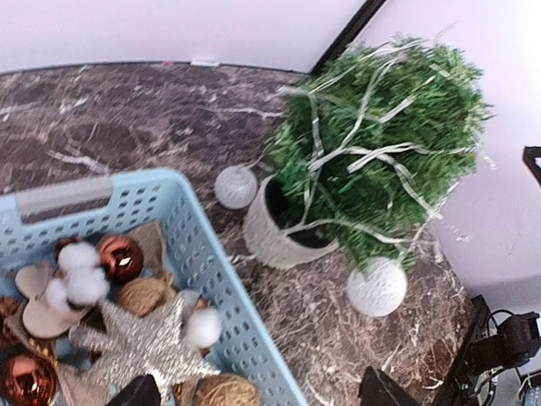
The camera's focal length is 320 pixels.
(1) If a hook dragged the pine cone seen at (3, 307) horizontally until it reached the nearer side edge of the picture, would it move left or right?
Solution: left
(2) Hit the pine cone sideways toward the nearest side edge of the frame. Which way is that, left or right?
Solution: left
